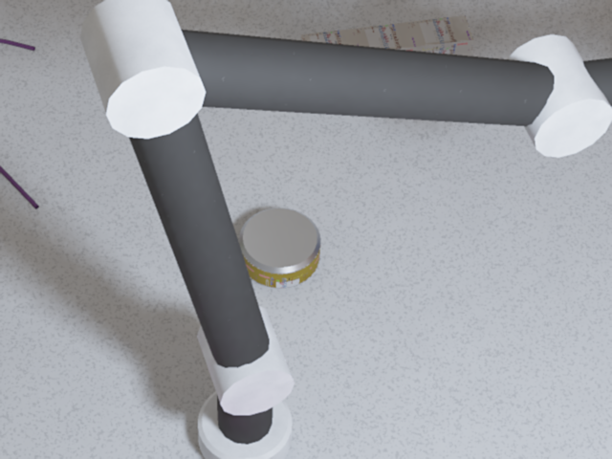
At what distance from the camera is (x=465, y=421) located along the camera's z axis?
1.565 metres

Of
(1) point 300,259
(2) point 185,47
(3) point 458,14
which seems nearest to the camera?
(2) point 185,47

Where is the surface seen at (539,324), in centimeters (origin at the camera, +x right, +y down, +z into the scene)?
(24.0, 9.8, 163.7)

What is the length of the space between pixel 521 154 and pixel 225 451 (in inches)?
20.22

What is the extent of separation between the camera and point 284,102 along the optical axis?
1.143m

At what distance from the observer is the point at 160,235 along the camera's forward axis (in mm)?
1691

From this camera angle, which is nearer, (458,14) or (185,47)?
(185,47)

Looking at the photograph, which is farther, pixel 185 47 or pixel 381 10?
pixel 381 10

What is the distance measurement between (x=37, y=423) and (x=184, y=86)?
585 mm

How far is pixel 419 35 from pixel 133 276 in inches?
16.32

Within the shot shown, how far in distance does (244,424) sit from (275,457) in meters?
0.057

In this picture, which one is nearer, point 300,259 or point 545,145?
point 545,145

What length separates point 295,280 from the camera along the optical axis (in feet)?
5.392

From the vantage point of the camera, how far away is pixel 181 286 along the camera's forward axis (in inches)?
65.02

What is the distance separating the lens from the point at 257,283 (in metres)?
1.657

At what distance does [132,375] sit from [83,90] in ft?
1.272

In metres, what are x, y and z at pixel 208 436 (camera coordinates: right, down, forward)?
(-0.092, 0.195, 1.505)

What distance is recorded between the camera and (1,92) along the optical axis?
1.807m

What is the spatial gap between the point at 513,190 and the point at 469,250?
3.88 inches

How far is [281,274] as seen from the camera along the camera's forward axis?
1630 mm

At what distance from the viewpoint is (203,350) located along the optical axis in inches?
56.43

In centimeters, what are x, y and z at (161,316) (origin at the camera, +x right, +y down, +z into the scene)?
(-14.8, 8.8, 162.8)

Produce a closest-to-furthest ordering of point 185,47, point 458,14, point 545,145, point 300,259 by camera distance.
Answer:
1. point 185,47
2. point 545,145
3. point 300,259
4. point 458,14
